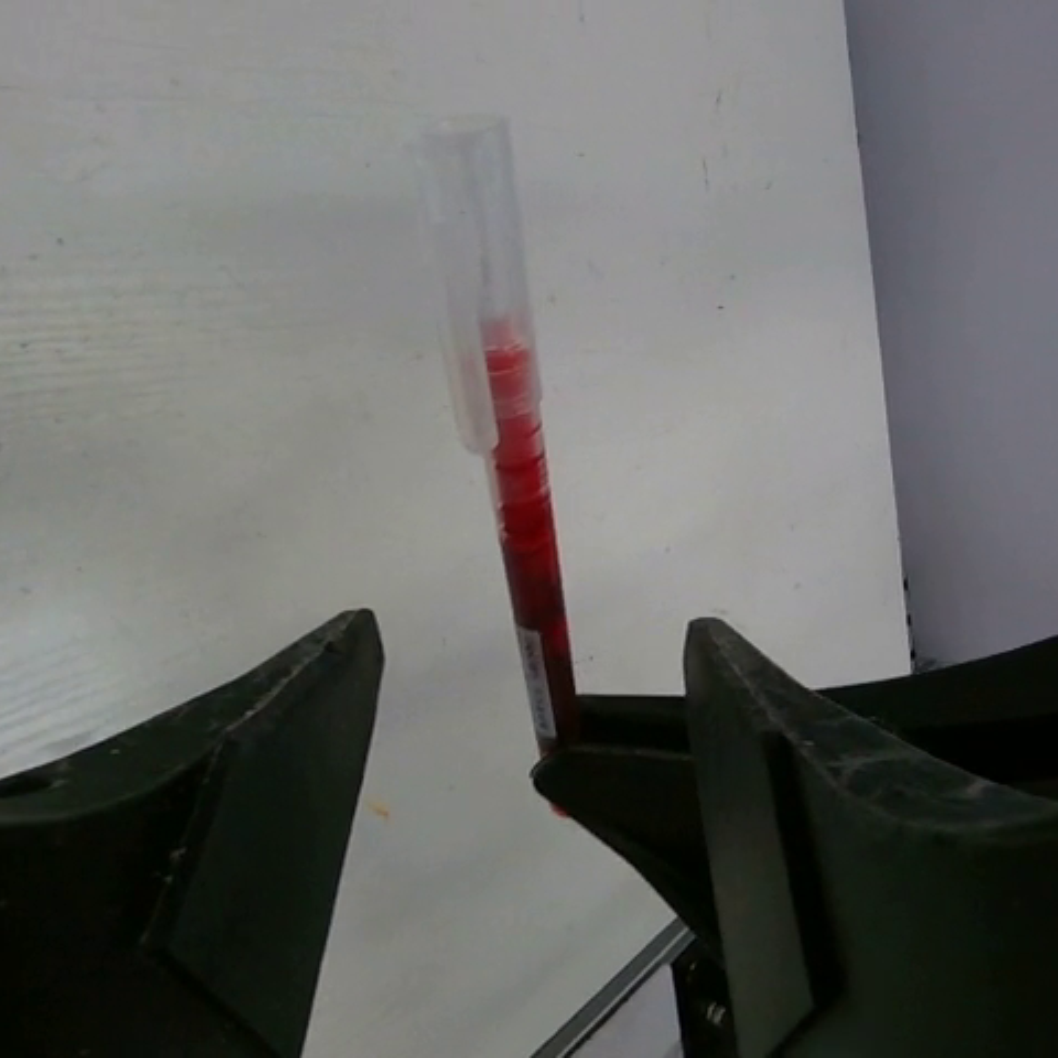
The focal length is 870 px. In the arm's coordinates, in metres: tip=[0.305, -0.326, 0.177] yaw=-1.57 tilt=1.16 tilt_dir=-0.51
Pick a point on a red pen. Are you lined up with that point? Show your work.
Red pen: pixel (503, 373)
Spot straight below the gripper: (148, 610)
Gap right in the picture ≈ -0.021 m (measured parallel to the ground, though from here the point appears right of the landing spot)
Gap up in the picture ≈ 0.039 m
Picture right, in the arm's axes = (cos(yaw), sin(yaw)) = (cos(-1.57), sin(-1.57)) = (0.001, -1.000)
Picture up, in the arm's axes = (-sin(yaw), cos(yaw)) = (1.000, 0.001)
Move = gap right × picture right + gap up × picture up = -0.021 × (0.001, -1.000) + 0.039 × (1.000, 0.001) = (0.039, 0.021) m
Target = tip + move = (0.305, -0.326) + (0.039, 0.021) = (0.344, -0.305) m
Distance to move = √(0.039² + 0.021²) = 0.044 m
Lined up (within 0.02 m)? 0.044 ≥ 0.02, so no
